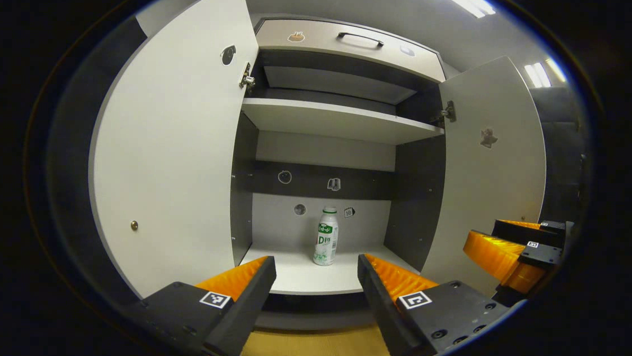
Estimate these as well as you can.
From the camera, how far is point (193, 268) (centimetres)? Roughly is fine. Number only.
17
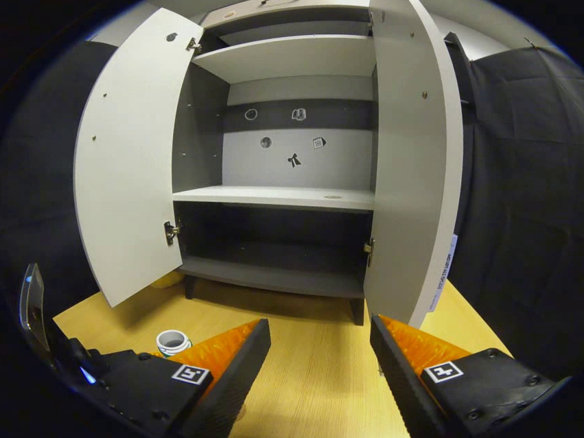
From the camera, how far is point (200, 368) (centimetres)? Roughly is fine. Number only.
7
